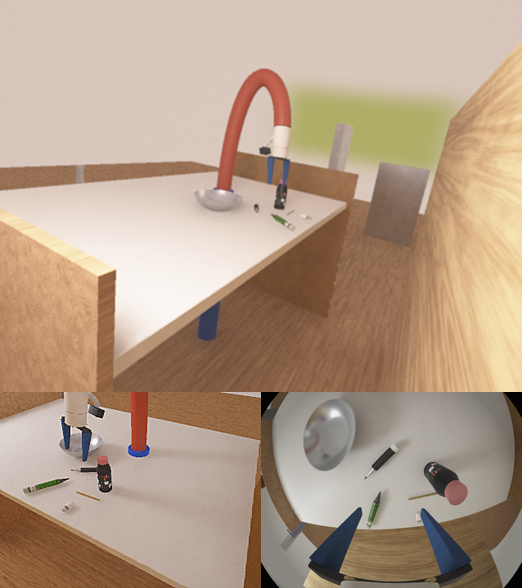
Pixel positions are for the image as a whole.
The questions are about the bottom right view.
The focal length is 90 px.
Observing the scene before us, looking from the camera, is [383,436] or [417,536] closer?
[383,436]

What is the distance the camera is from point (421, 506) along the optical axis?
239mm

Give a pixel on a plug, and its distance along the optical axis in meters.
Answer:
(418, 517), 0.240 meters

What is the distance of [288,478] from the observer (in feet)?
0.855

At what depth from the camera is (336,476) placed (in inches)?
8.93

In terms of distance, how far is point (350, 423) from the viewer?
153mm

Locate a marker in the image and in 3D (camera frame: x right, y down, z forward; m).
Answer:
(382, 459), at (-0.018, -0.061, 0.180)

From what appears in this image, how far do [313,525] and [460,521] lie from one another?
300.6cm

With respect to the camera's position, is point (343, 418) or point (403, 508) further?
point (403, 508)

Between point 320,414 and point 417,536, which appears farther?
point 417,536

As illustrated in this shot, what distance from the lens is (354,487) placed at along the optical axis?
236mm

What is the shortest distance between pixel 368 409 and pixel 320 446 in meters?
0.158

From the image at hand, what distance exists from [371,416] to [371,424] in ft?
0.062

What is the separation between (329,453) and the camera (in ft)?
0.629

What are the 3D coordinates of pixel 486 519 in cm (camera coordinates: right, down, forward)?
(192.1, 59.4, 107.6)

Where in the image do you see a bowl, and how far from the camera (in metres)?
(329, 435), 0.172 metres

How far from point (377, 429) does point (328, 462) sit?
14.2cm

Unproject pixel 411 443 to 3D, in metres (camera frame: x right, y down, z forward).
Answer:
(0.041, -0.098, 0.174)

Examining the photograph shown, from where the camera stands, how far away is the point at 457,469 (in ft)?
0.600

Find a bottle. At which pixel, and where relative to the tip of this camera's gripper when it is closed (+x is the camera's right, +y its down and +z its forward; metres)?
(446, 483), offset (0.071, -0.039, -0.016)

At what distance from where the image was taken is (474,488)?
0.196 m
